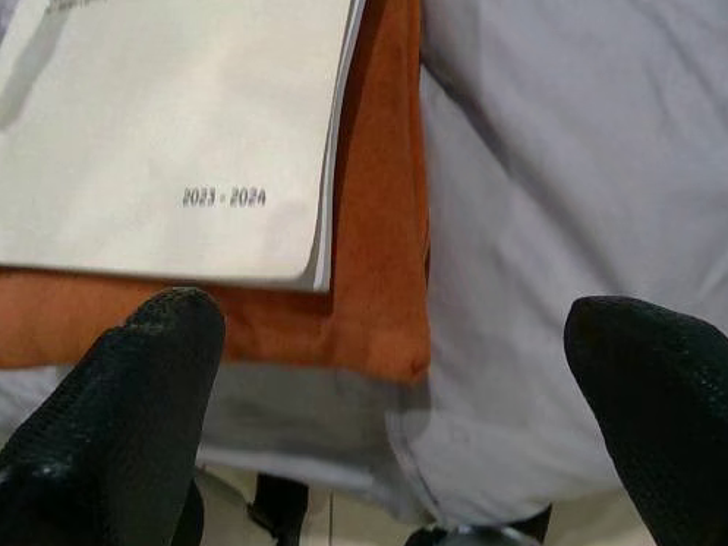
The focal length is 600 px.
* **camera-to-spot at pixel column 176, row 163 distance:** 0.236 m
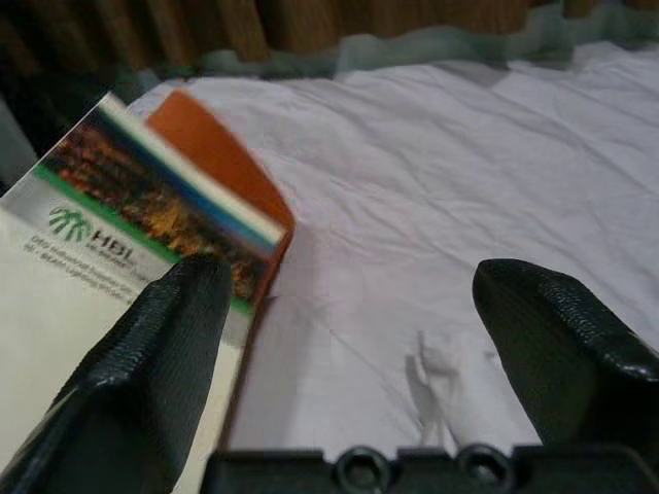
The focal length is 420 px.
* **camera-to-spot at pixel column 182, row 303 distance:** 0.074 m
